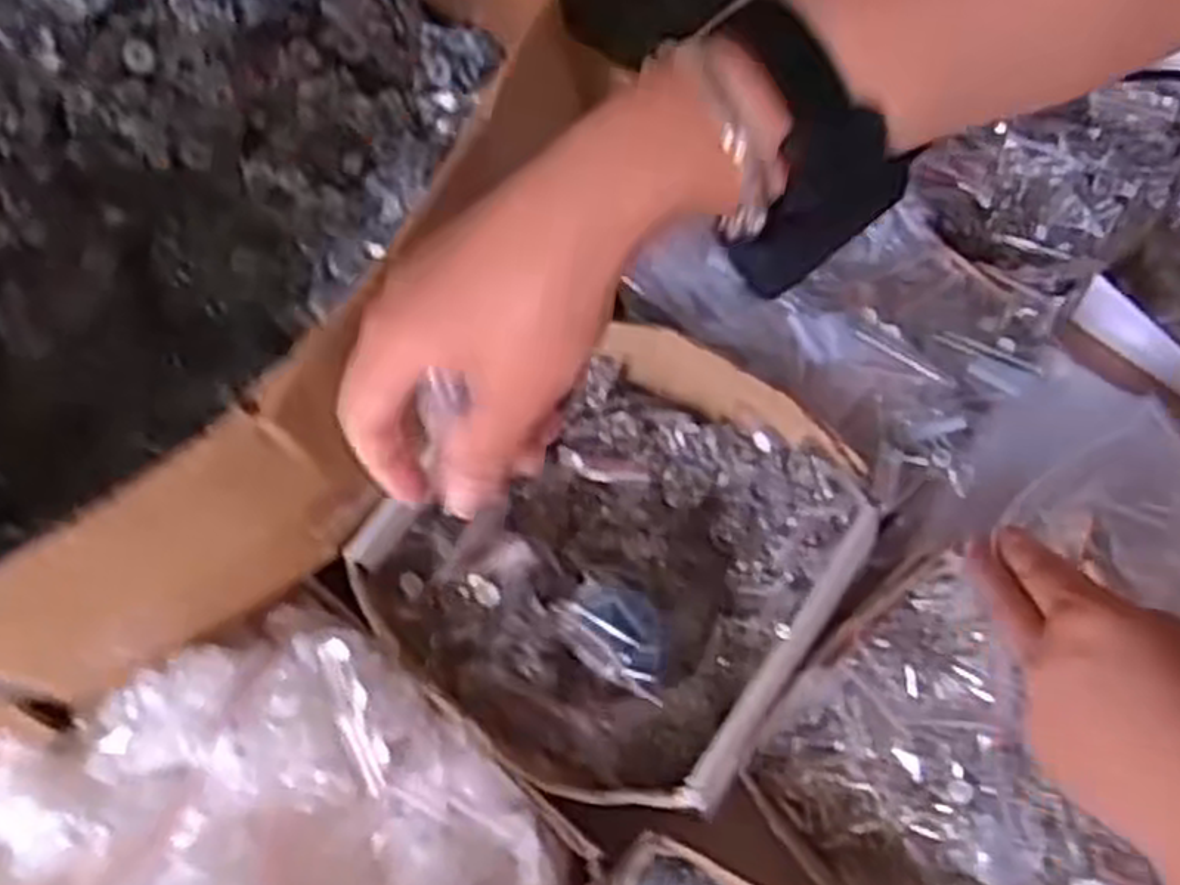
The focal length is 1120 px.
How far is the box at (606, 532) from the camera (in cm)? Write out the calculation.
Edge pixels: (474, 728), (799, 406)
Actual size ≈ 23.6 cm
Size in the image = √((799 − 474)² + (728 − 406)²) = 458 px
Depth = focal length × actual size ÷ size in the image = 1120 × 23.6 ÷ 458 = 57.7 cm
